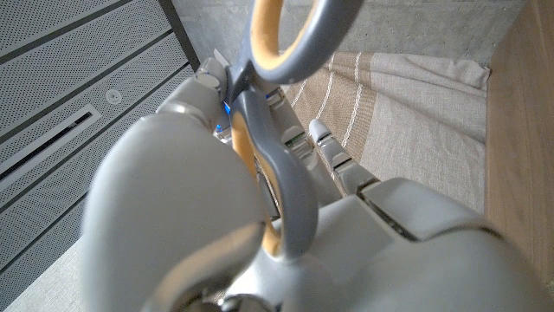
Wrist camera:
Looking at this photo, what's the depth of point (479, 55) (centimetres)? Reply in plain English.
64.8 centimetres.

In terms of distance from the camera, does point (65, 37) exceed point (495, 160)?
Yes

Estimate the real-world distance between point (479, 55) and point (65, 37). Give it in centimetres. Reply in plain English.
About 166.6 centimetres, straight-line.

